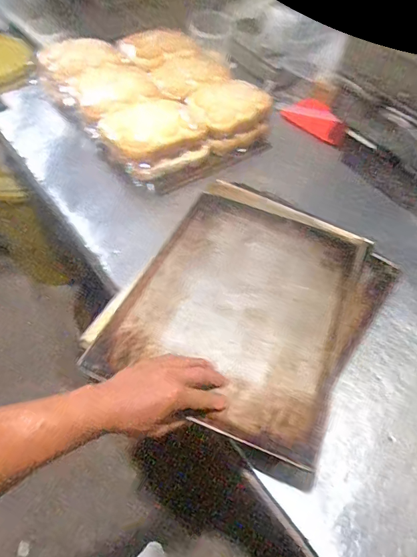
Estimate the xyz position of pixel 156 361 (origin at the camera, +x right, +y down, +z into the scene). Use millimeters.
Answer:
(-64, 102, 486)

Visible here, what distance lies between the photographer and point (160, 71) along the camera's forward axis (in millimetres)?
937

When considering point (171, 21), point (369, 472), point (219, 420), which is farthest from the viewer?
point (171, 21)

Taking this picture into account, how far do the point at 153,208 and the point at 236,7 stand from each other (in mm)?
671

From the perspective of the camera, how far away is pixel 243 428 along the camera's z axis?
1.658 ft

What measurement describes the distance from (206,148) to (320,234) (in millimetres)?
302

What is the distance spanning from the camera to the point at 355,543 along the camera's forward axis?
50.8 cm

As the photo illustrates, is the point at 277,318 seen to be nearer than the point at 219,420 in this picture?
No

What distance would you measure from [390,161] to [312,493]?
68.3 cm

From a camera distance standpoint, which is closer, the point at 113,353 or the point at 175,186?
the point at 113,353

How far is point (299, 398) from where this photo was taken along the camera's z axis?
1.751 ft

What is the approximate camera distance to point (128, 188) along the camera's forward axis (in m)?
0.803

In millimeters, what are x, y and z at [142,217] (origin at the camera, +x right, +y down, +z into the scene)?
(-137, -125, 816)

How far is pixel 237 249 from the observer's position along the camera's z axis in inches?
27.82

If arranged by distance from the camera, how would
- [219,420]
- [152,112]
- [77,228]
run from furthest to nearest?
[152,112], [77,228], [219,420]

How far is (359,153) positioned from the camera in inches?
35.77

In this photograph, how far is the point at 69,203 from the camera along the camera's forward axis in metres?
0.799

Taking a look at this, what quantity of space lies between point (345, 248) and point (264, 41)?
61.9cm

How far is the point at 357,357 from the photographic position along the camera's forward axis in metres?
0.658

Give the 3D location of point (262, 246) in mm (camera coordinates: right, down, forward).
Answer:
(99, -59, 718)

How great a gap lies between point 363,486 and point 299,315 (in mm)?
250

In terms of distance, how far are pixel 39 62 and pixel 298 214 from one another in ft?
2.192

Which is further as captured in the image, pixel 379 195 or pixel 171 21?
pixel 171 21
